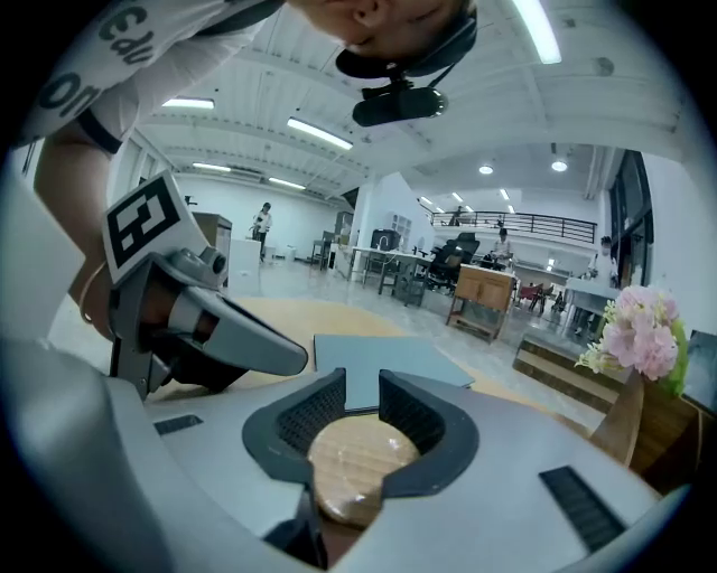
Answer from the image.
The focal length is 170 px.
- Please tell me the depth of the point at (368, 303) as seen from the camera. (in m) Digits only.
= 2.31
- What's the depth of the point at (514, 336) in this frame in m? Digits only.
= 1.53
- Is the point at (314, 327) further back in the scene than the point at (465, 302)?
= nope
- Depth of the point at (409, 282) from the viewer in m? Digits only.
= 2.60
